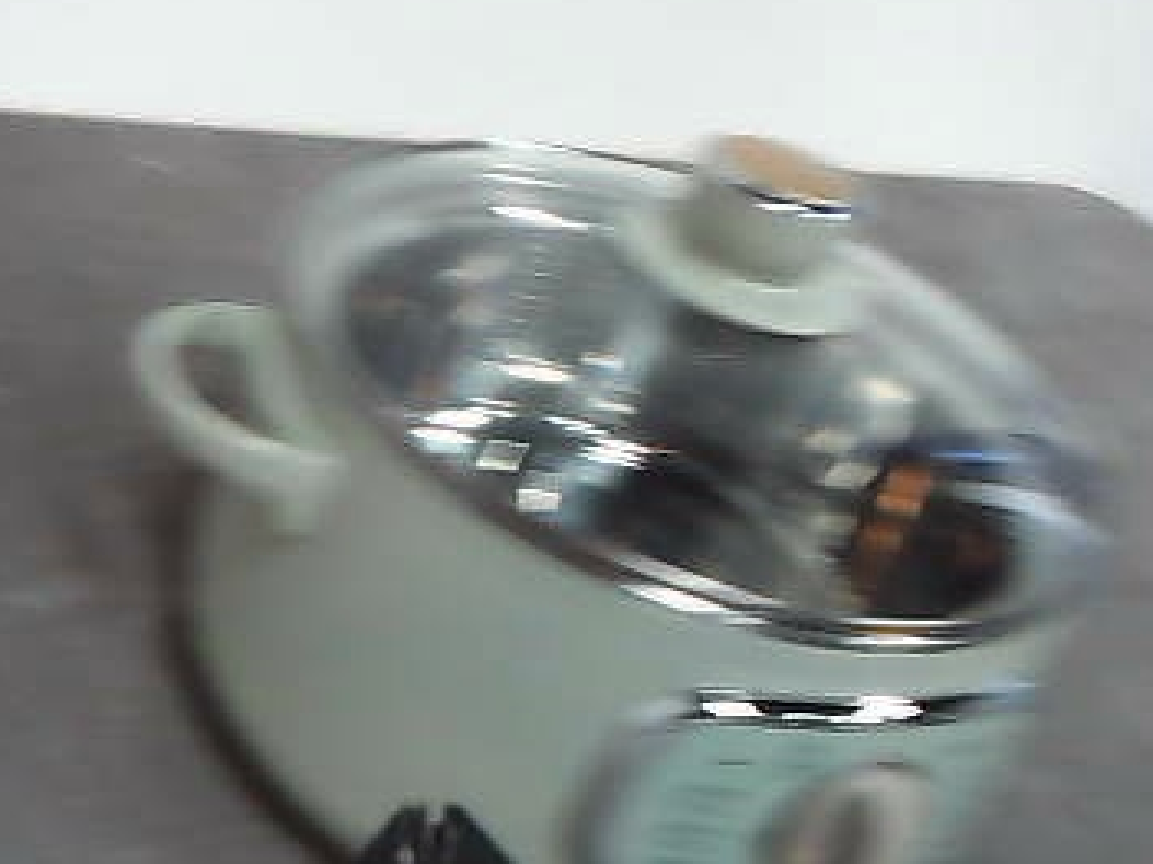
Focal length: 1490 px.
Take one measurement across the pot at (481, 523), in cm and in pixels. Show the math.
Actual size ≈ 26.8 cm
Opposite edges: (190, 632), (1083, 442)
Apparent size = sqrt((1083 - 190)^2 + (632 - 442)^2) = 913 px
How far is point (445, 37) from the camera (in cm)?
82.4
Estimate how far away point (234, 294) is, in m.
0.654
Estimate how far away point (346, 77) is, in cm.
81.3
